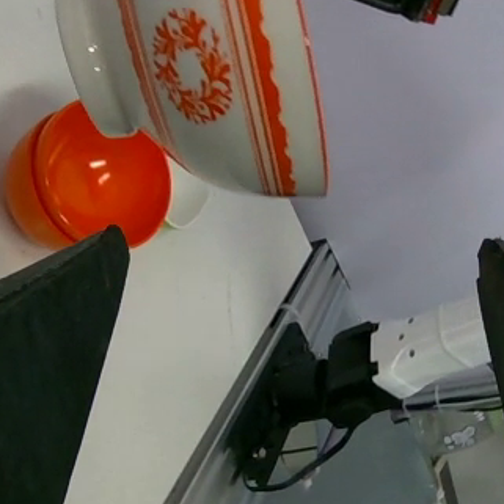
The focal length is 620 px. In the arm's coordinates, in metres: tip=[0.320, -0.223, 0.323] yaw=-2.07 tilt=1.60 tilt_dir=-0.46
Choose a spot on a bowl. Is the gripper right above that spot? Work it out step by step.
Bowl: at (186, 38)
Going straight down, the gripper lands: left of the image
Offset right in the image ≈ -0.048 m (as if seen from straight overhead; perspective puts the point's pixel right of the landing spot)
Offset up in the image ≈ 0.030 m
Image right, in the arm's axes = (cos(yaw), sin(yaw)) = (cos(-2.07), sin(-2.07)) = (-0.479, -0.878)
Image up, in the arm's axes = (-sin(yaw), cos(yaw)) = (0.878, -0.479)
Move = offset right * image right + offset up * image up = -0.048 * (-0.479, -0.878) + 0.030 * (0.878, -0.479) = (0.049, 0.028) m
New position = tip + move = (0.320, -0.223) + (0.049, 0.028) = (0.369, -0.195) m
Distance to move = sqrt(0.049^2 + 0.028^2) = 0.056 m
Lined up (within 0.02 m)? 0.056 >= 0.02, so no
